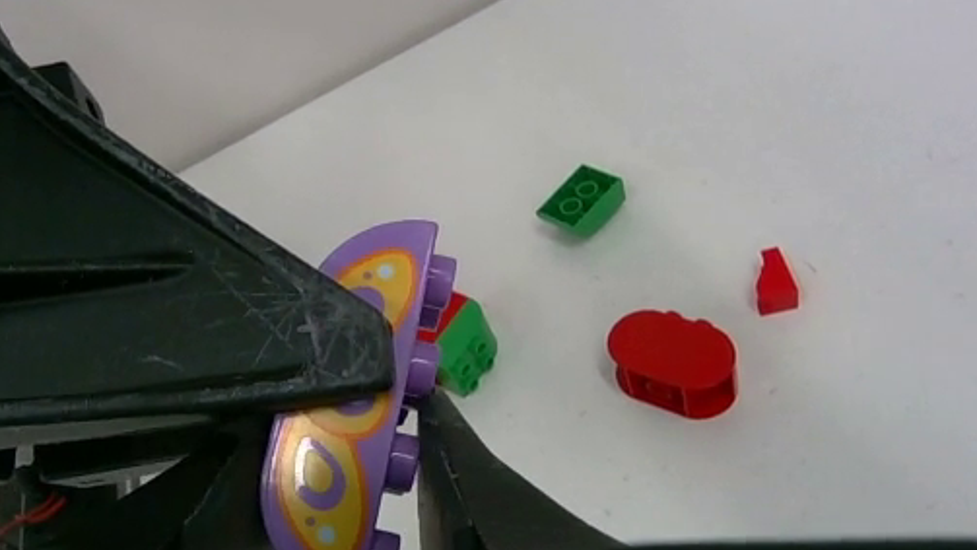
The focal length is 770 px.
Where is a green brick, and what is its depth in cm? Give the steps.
Position in the image: (587, 203)
Edges: (562, 226), (613, 175)
Span in the image = sqrt((613 - 562)**2 + (226 - 175)**2) = 72 px
Physical span ~ 4.6 cm
Depth = focal length * physical span / span in the image = 770 * 4.6 / 72 = 49.2 cm
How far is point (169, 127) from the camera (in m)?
0.710
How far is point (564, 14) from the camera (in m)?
0.637
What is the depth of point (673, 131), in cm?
51.4
